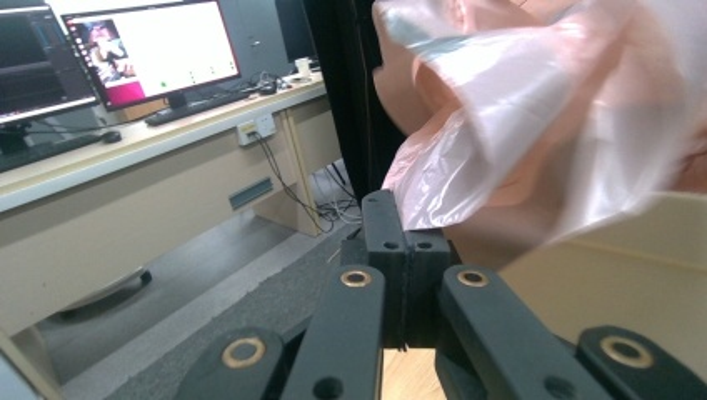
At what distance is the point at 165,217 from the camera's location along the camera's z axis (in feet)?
4.301

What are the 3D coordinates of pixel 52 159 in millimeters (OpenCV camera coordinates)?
(-986, -132, 1171)

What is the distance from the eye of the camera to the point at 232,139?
1.431 metres

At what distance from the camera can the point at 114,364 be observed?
1.308 m

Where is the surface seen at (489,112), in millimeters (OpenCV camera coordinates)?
(34, -22, 90)

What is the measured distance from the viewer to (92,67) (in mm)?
1351

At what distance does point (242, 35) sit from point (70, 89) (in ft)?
13.106

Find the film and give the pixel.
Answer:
[536,109]

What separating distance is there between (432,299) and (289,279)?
156.1 cm

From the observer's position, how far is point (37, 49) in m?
1.245

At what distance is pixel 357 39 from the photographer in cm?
136.5

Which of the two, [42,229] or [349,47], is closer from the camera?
[42,229]

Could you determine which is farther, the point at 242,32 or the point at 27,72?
the point at 242,32

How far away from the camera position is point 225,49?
169.0 cm

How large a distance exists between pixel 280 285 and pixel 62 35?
4.038 feet

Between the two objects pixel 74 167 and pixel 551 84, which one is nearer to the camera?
pixel 551 84

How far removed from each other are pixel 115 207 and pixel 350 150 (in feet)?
2.969

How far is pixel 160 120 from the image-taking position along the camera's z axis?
142.2 cm
